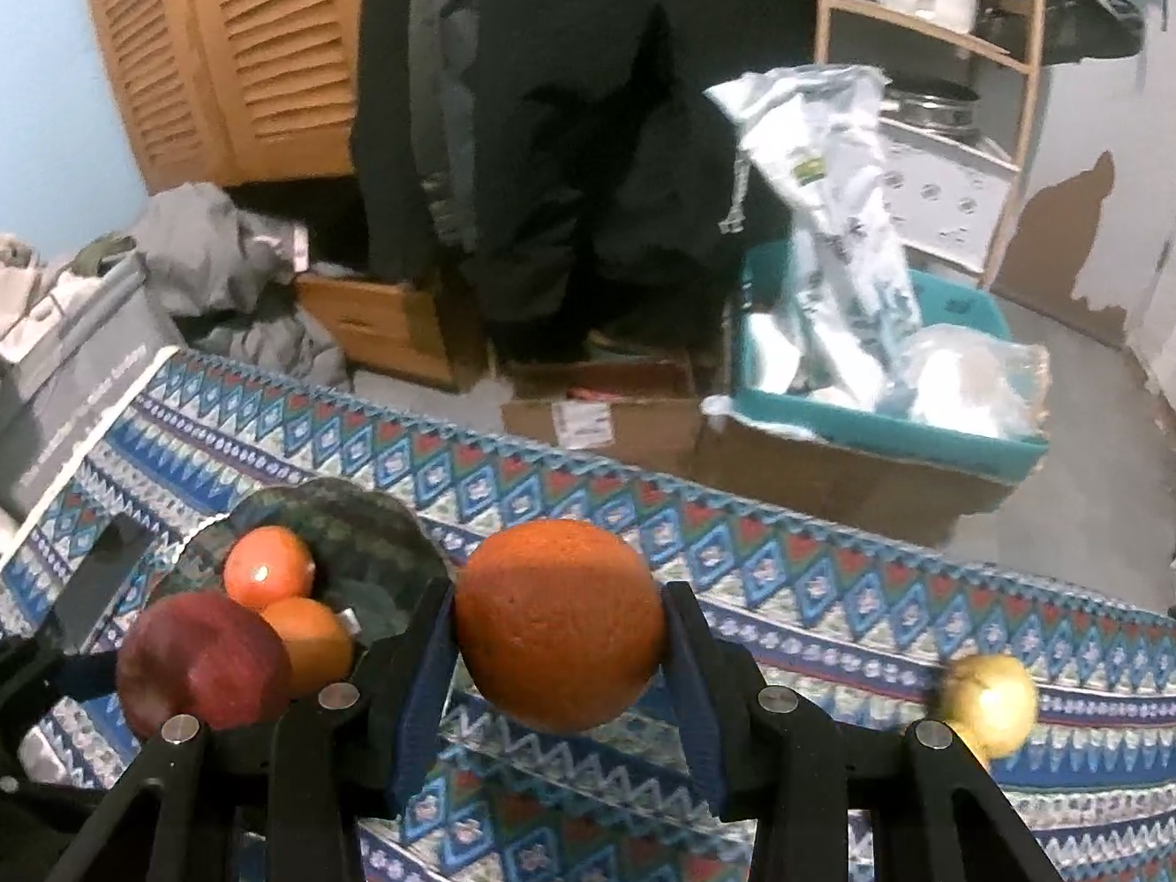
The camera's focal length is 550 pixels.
Operator: in this photo, which way does the dark orange at x=558, y=603 have to slide to end up at the apple at x=199, y=654: right or left?
Robot: Left.
Operator: if the fingers only open to 100 mm, is the dark orange at x=558, y=603 too wide for them? Return a boolean.
Robot: False
Operator: left or right: which way does the cloth at x=572, y=870 go to reach the apple at x=199, y=654?
Robot: Left.
Operator: Considering only the image's vertical axis, to reach the apple at x=199, y=654, which way does the cloth at x=572, y=870 need to move?
Robot: Up.
Operator: Image-space vertical direction of the dark orange at x=558, y=603 relative to the cloth at x=572, y=870: up or down?
Robot: Up.
Operator: which direction in depth does the apple at x=199, y=654 travel to get to the cloth at x=572, y=870: farther from the camera or closer to it?
Robot: Farther.
